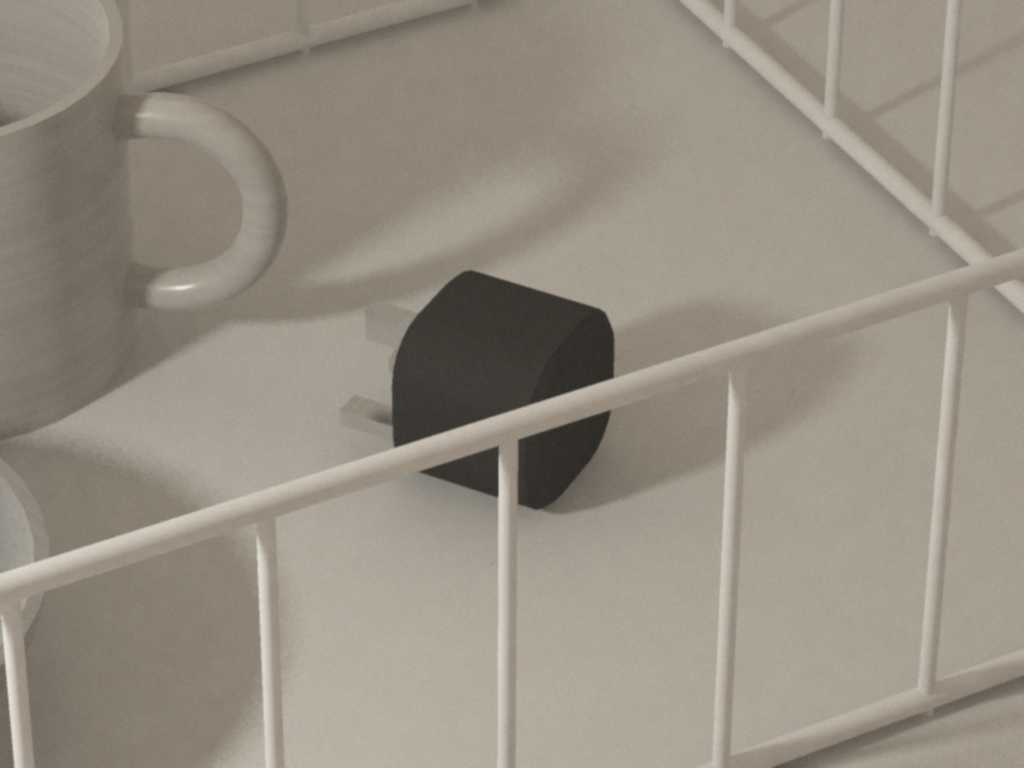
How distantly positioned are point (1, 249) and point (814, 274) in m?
0.196

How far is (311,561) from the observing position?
0.876 metres

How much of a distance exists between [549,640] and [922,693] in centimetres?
7.8

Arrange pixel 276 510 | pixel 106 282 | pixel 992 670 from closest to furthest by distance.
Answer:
1. pixel 276 510
2. pixel 992 670
3. pixel 106 282

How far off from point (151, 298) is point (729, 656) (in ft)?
0.611

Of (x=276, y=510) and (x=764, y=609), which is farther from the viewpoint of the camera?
(x=764, y=609)

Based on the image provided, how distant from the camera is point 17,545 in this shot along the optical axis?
0.832m

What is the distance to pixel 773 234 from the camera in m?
0.976

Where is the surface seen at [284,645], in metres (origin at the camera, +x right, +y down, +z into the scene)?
(-0.047, 0.054, 0.854)

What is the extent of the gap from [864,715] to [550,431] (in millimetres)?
96

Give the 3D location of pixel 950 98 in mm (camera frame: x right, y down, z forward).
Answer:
(100, -65, 952)

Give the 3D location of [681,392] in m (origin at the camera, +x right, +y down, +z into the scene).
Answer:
(0.038, 0.002, 0.925)

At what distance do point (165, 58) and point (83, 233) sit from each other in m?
0.150

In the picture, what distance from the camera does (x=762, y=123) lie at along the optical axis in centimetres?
101.4

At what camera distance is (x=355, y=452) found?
0.907m

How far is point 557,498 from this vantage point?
89.0cm

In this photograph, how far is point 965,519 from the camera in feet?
2.916

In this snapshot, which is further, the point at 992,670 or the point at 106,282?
the point at 106,282

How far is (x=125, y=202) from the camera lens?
0.912 m

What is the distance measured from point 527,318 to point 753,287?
0.312 ft

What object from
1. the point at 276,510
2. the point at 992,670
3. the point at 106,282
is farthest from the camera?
the point at 106,282

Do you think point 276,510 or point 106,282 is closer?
point 276,510

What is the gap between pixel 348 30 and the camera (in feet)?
3.416
